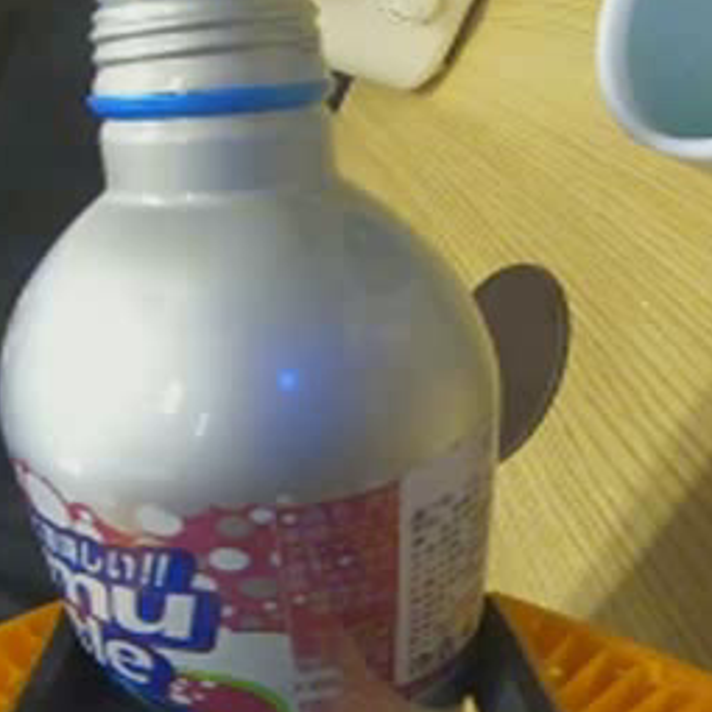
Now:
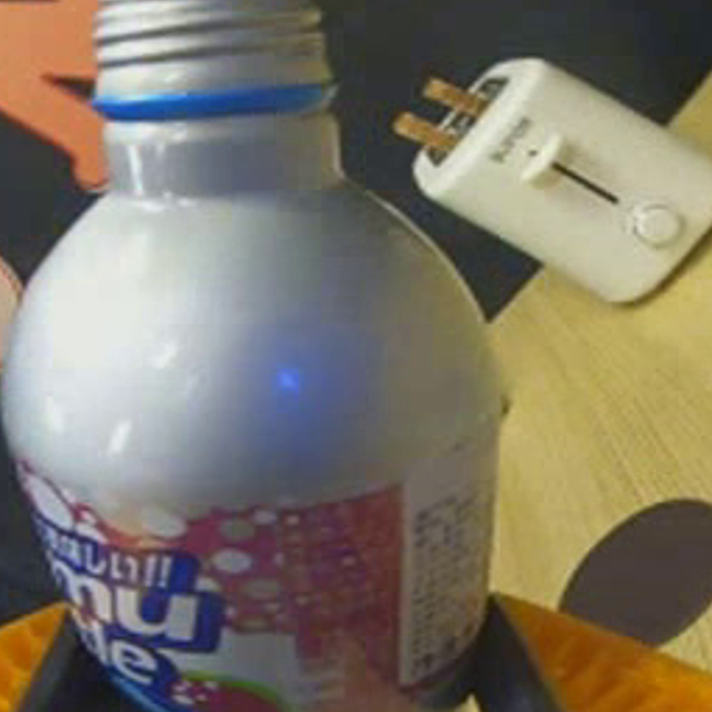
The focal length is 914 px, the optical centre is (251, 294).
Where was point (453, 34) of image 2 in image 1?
out of view
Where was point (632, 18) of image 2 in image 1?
out of view
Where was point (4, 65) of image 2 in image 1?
out of view
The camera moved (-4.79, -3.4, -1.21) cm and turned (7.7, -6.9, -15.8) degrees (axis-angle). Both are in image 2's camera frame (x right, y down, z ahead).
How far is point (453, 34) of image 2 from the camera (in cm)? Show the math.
Match in image 1: out of view, so can't triangulate
Depth ≈ 81.9 cm
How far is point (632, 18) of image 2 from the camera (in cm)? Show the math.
Match in image 1: out of view, so can't triangulate
Depth ≈ 77.6 cm
